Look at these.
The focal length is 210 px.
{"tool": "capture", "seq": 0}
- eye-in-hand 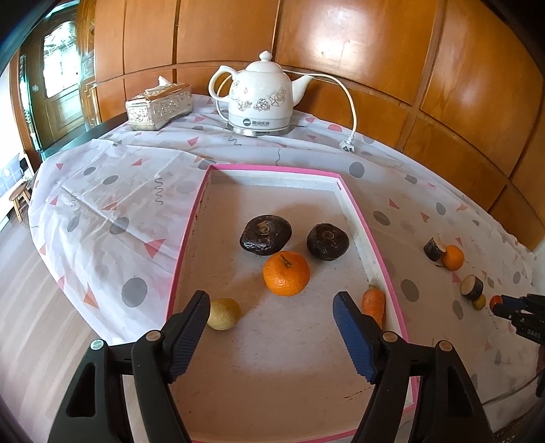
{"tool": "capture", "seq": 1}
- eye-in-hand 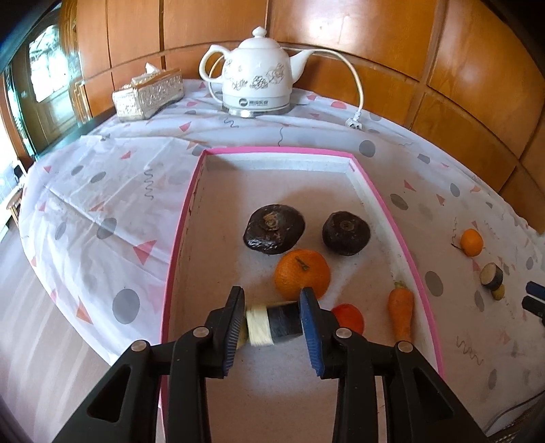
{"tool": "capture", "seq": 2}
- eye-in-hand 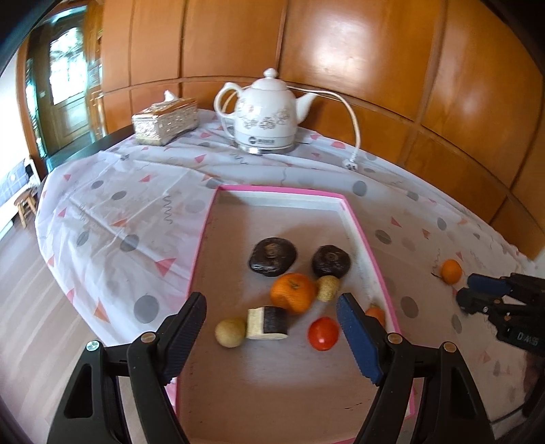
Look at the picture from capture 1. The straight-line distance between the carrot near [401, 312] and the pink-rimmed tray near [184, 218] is 0.189 m.
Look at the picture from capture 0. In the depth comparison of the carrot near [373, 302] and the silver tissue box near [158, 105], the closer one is the carrot.
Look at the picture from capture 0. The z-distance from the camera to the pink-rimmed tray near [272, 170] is 0.276 m.
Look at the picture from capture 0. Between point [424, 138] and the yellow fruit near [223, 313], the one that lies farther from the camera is point [424, 138].
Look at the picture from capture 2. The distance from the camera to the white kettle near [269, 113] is 0.374 m.
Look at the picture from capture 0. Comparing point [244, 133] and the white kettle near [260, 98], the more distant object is point [244, 133].
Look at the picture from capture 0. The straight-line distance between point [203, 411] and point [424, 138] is 0.642 m.
